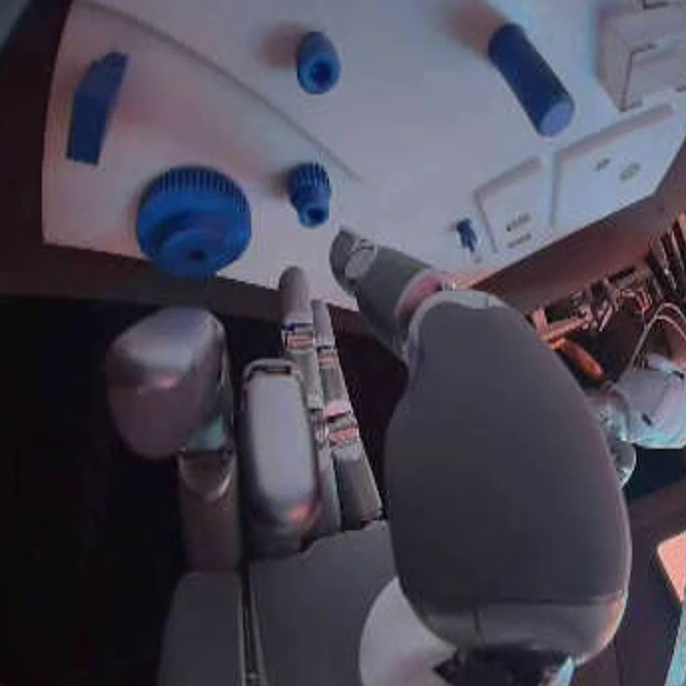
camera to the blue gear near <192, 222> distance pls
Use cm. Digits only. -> 11.4
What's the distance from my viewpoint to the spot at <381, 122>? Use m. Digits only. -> 0.104
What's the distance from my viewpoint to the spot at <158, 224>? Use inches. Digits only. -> 4.4
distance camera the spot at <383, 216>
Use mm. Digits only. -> 175
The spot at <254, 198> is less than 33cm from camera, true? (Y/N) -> Y
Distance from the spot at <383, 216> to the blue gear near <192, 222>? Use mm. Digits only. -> 118
